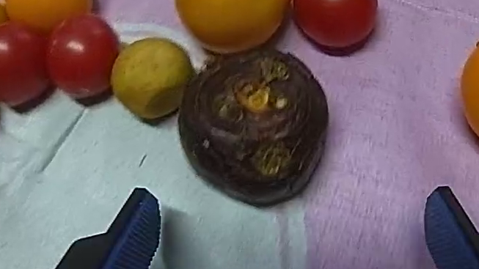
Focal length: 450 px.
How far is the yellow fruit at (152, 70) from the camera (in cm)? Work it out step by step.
Real size: about 2.6 cm
Edge pixels: (133, 113), (168, 38)
Apparent size = sqrt((168 - 133)^2 + (113 - 38)^2) = 83 px
Distance from the camera = focal length * real size / apparent size = 450 * 2.6 / 83 = 14.1 cm
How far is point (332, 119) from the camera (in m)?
0.144
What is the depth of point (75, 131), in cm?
14.6
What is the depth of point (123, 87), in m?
0.135
